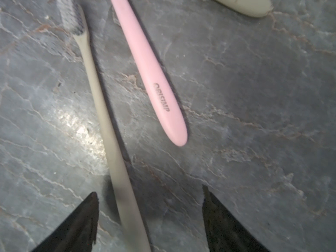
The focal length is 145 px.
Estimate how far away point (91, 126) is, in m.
0.102
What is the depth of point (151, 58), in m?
0.092
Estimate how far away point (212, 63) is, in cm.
9.8
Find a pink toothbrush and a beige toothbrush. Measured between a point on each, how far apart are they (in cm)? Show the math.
Pink toothbrush: pixel (148, 67), depth ≈ 9.1 cm
Beige toothbrush: pixel (99, 109), depth ≈ 9.9 cm
Gap in the image plane ≈ 4.2 cm
Depth gap = 9.9 − 9.1 = 0.8 cm
Total distance = √(gap in the image plane² + depth gap²) = √(4.2² + 0.8²) = 4.3 cm
